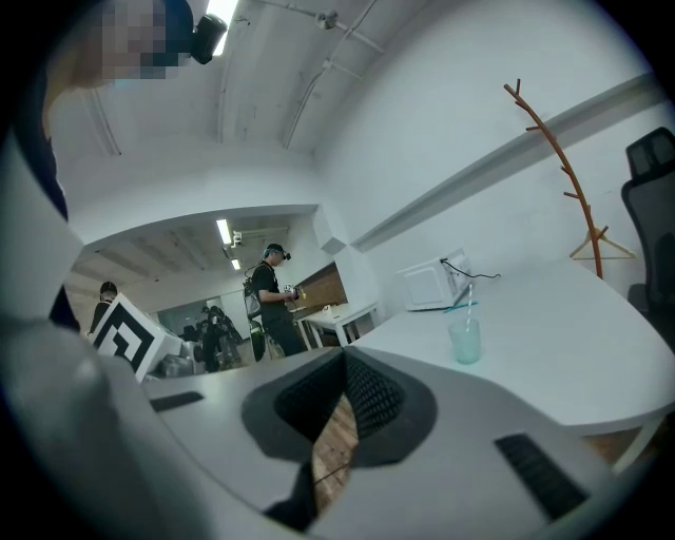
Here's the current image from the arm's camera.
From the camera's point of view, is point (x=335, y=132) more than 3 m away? Nope
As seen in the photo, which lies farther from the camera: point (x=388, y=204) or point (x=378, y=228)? Point (x=378, y=228)
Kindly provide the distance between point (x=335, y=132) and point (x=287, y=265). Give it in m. 3.63 m
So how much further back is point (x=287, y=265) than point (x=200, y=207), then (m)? 3.27 m
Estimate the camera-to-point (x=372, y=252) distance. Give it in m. 1.90 m
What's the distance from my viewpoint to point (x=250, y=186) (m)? 1.58 m
